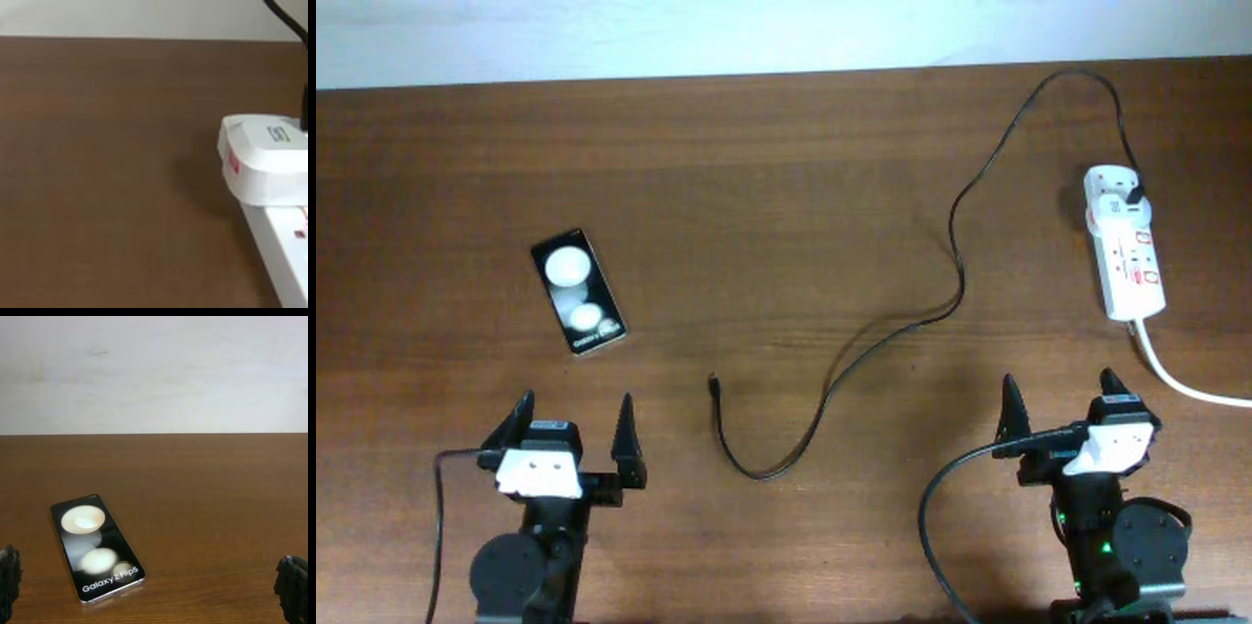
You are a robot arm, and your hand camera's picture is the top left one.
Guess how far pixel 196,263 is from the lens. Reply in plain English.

I'd estimate 37.4cm.

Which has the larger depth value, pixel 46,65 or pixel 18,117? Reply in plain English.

Pixel 46,65 is farther.

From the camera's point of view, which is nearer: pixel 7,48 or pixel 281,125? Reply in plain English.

The closer one is pixel 281,125.

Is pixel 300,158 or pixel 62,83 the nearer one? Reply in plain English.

Should be pixel 300,158.

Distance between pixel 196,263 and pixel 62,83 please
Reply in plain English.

Straight line: 22.2cm.

